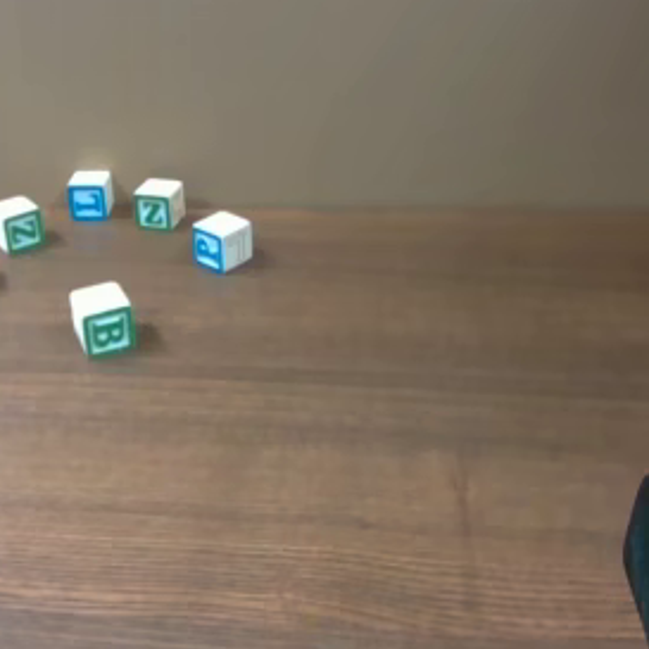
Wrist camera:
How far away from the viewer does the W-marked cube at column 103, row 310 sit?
17.3 inches

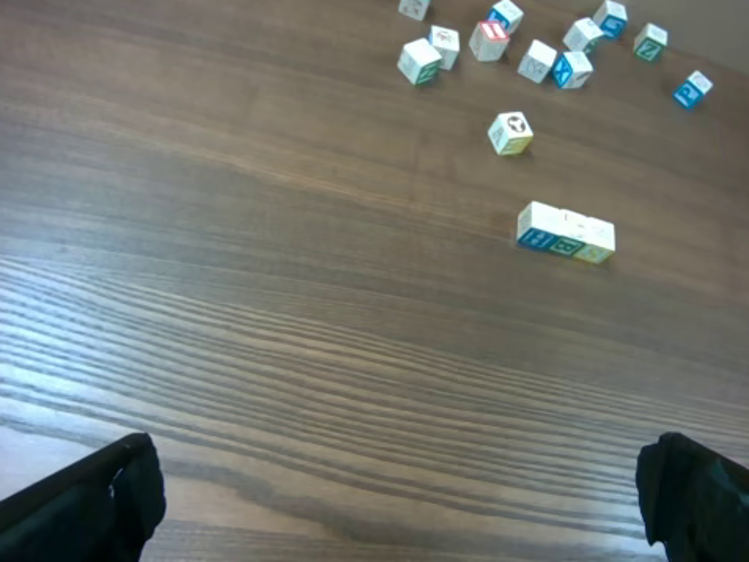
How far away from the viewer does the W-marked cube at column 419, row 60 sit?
20.5 inches

